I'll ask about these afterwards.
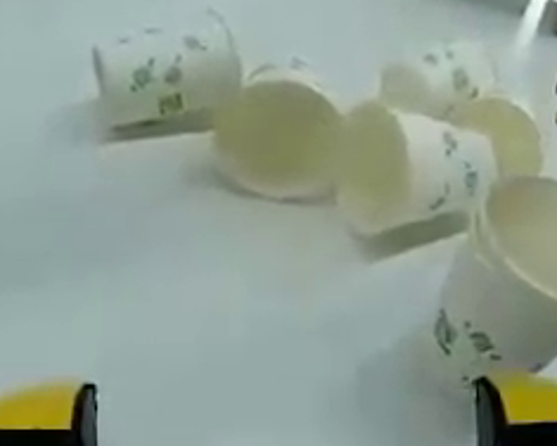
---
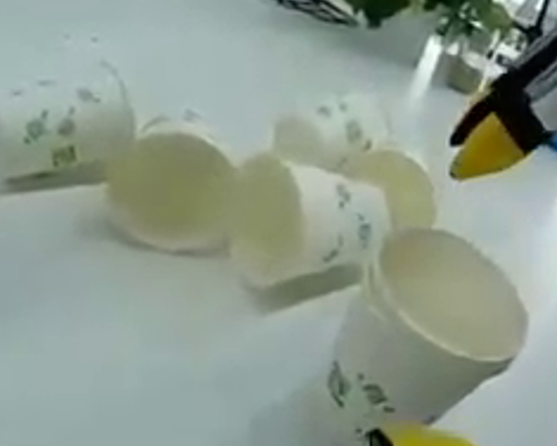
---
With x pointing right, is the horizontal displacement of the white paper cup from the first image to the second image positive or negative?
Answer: negative
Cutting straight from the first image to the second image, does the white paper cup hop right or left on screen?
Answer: left
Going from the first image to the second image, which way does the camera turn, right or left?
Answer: right
